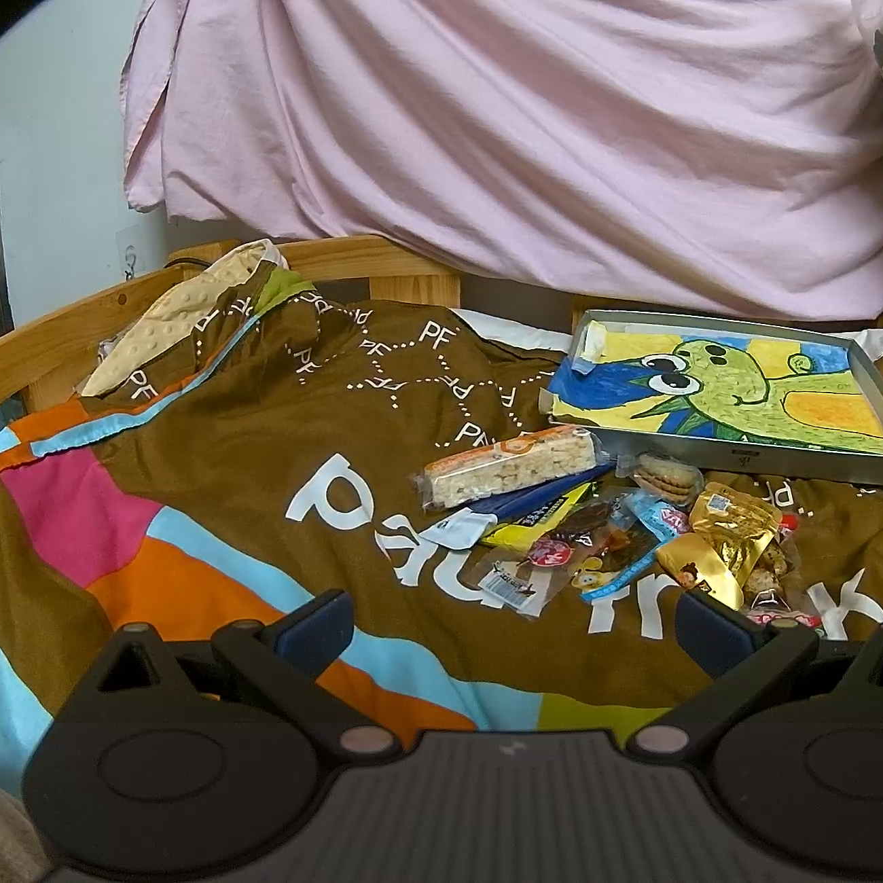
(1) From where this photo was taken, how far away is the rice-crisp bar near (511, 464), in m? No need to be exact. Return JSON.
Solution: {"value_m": 0.37}
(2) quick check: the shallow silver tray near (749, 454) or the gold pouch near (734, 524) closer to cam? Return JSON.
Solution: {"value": "gold pouch"}
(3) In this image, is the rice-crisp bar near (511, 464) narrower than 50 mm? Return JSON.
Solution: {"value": true}
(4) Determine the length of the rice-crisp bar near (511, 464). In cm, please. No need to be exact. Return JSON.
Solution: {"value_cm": 14}
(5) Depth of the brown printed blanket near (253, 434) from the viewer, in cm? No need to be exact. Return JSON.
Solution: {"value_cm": 35}
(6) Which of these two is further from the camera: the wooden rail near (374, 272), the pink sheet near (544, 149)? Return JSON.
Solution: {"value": "wooden rail"}
